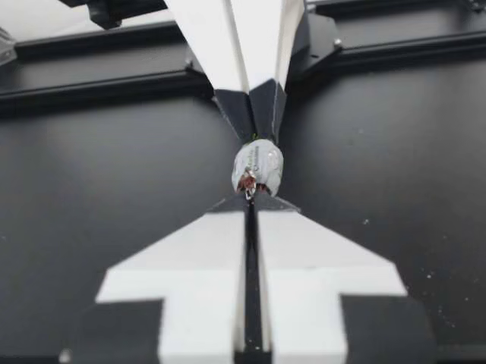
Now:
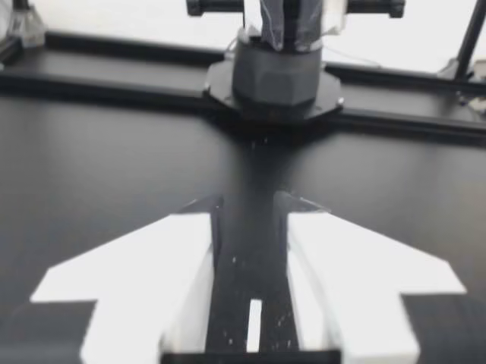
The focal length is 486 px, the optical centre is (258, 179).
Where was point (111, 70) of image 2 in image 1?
[90, 69]
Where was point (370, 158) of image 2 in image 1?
[383, 98]
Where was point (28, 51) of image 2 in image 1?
[3, 69]
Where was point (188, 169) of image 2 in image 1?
[185, 158]
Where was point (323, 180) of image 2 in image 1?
[335, 135]
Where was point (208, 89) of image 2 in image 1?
[190, 65]
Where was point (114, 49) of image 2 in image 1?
[90, 45]
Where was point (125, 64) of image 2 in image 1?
[104, 58]
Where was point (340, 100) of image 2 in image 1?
[337, 42]
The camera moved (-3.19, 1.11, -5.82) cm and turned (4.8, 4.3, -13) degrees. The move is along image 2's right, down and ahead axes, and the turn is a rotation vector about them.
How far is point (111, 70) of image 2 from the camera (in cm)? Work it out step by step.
In image 1: (90, 69)
Lens distortion: small
Without the rotation = (90, 69) rotated by (-4.8, -4.3, 13) degrees = (77, 69)
Disparity in x = 77 - 111 = -34 px
Pixels from centre = 77 - 258 = -181 px
Depth = (focal length * move right - pixels from centre * move ahead) / disparity = (486 * (-3.19) - (-181) * (-5.82)) / (-34) = (-1550.34 - 1053.42) / (-34) = -2603.76 / (-34) = 76.6 cm
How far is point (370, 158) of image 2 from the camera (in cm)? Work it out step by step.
In image 1: (383, 98)
Lens distortion: small
Without the rotation = (383, 98) rotated by (-4.8, -4.3, 13) degrees = (354, 165)
Disparity in x = 354 - 370 = -16 px
Pixels from centre = 354 - 258 = 96 px
Depth = (focal length * move right - pixels from centre * move ahead) / disparity = (486 * (-3.19) - 96 * (-5.82)) / (-16) = (-1550.34 - (-558.72)) / (-16) = -991.62 / (-16) = 62.0 cm
